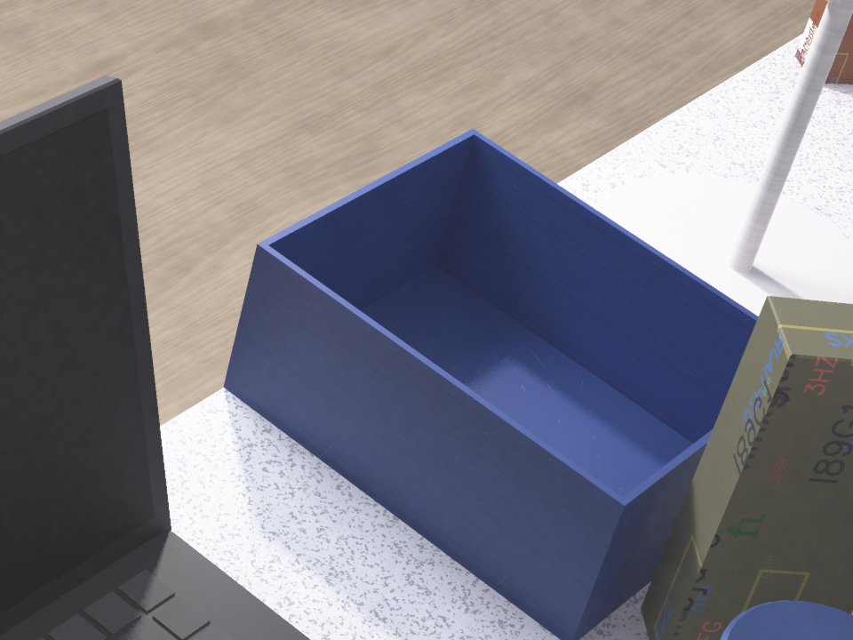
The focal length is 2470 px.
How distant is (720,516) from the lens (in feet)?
3.148

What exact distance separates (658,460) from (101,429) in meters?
0.283

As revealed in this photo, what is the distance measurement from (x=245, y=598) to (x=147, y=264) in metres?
1.343

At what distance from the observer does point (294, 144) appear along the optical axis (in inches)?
98.29

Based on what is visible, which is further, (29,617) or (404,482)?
(404,482)

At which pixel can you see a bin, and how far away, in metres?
[519,340], 1.155 metres

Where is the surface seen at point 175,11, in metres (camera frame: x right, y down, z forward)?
(-0.268, -0.330, 2.636)

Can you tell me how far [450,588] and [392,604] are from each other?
2.9 cm

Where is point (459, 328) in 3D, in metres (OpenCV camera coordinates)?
(0.016, 0.004, 1.152)

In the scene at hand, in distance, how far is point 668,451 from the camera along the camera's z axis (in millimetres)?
1118

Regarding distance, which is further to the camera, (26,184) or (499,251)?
(499,251)

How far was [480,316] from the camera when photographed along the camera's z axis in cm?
116.3

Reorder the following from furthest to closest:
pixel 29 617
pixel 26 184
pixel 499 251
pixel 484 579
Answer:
pixel 499 251 → pixel 484 579 → pixel 29 617 → pixel 26 184

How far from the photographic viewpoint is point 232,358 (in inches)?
42.33

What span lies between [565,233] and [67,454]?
0.291 metres

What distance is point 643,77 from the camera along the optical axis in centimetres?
275.0

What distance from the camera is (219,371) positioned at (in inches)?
86.61

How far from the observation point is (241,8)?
105.12 inches
